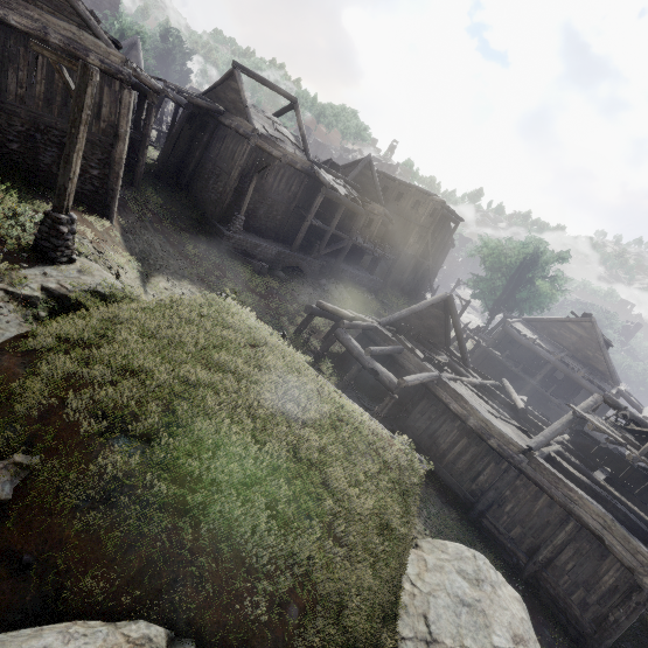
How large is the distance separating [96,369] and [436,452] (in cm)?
1382

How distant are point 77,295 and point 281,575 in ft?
26.6

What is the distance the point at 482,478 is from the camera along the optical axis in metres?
14.6

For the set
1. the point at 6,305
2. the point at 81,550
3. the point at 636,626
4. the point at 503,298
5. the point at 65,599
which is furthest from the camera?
the point at 503,298

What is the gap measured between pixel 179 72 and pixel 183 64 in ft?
10.4

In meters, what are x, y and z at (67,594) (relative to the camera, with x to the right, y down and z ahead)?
(-3.32, 3.51, 4.68)

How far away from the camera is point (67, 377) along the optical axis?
6665mm

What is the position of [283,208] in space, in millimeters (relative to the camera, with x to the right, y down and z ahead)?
(-2933, -8253, 27304)

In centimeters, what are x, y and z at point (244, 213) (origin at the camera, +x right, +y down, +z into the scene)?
(-536, -744, 2566)

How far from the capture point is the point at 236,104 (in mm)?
24871

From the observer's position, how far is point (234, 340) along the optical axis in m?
9.49

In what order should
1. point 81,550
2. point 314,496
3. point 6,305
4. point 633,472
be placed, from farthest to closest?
point 633,472 → point 6,305 → point 314,496 → point 81,550

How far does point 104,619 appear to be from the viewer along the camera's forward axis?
4623 millimetres

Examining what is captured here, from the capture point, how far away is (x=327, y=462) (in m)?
7.51

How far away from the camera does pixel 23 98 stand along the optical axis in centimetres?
1302

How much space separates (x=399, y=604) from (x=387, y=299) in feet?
94.4

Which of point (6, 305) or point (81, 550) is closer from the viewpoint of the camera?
point (81, 550)

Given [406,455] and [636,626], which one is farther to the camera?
[636,626]

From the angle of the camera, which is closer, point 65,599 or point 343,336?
point 65,599

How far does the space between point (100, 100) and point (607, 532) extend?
23067 mm

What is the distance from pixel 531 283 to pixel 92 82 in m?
39.5

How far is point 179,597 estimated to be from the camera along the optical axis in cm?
494

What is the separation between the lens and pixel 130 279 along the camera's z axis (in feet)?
47.9
